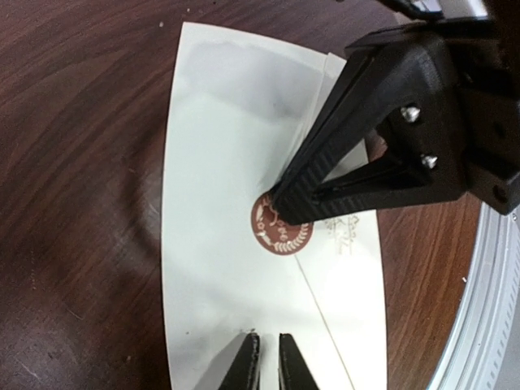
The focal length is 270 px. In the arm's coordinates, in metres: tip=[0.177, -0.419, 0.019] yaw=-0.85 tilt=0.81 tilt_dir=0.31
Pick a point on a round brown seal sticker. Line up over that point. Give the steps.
Round brown seal sticker: at (276, 227)
Spot straight below the gripper: (259, 339)
Offset right in the picture ≈ 0.007 m
Offset up in the picture ≈ 0.049 m
Picture right, in the arm's axes = (cos(yaw), sin(yaw)) = (cos(-0.85), sin(-0.85)) = (0.660, -0.751)
Picture up, in the arm's axes = (-sin(yaw), cos(yaw)) = (0.751, 0.660)
Move = offset right × picture right + offset up × picture up = 0.007 × (0.660, -0.751) + 0.049 × (0.751, 0.660) = (0.041, 0.027) m
Target = tip + move = (0.177, -0.419) + (0.041, 0.027) = (0.218, -0.392) m
Distance to move = √(0.041² + 0.027²) = 0.049 m
Lined up before moving (within 0.02 m)? 0.049 ≥ 0.02, so no
